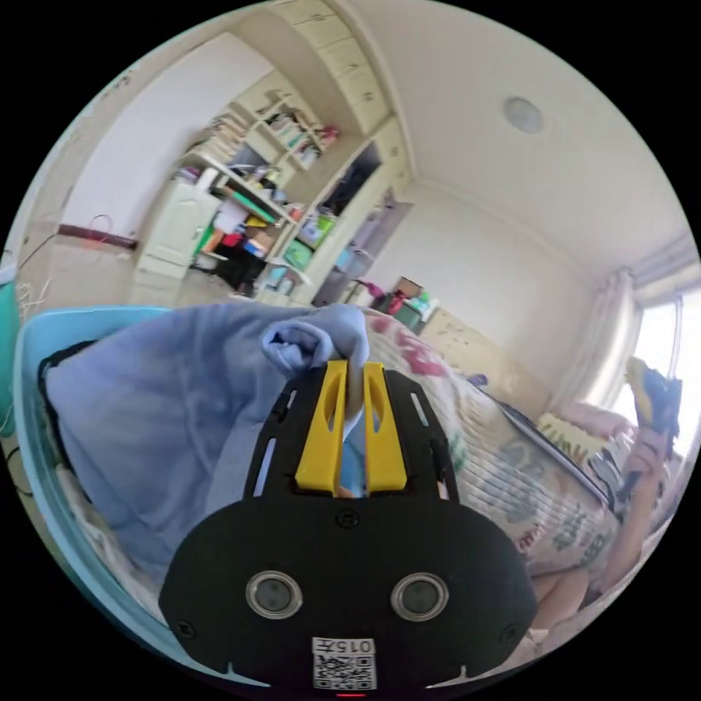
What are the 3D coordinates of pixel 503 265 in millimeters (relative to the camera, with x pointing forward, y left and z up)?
(3747, -3513, 2151)

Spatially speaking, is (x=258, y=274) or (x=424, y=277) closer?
(x=258, y=274)

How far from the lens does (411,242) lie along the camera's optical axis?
437.1 centimetres

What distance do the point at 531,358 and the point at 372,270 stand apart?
429.9 cm

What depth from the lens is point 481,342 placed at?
13.020 feet

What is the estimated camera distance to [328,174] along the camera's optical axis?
277.8cm

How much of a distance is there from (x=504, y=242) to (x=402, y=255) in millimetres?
2638

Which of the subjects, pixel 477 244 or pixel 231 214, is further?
pixel 477 244

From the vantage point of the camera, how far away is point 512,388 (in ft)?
12.105

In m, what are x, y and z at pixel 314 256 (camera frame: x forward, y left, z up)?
(3.768, 0.789, 2.013)

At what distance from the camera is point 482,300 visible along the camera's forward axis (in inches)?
156.12

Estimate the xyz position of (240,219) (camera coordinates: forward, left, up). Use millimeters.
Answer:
(2614, 1871, 2276)

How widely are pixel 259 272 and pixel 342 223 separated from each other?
2.018 m

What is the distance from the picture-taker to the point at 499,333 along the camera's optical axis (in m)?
3.859

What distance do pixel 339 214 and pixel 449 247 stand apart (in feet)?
8.614

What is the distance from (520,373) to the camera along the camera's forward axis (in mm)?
3671

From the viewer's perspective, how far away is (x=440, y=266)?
13.830 feet

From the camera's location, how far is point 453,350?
409.6 centimetres

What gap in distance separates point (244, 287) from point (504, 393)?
5490mm

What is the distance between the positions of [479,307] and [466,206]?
2.759 metres

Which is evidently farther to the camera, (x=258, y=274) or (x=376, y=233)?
(x=376, y=233)
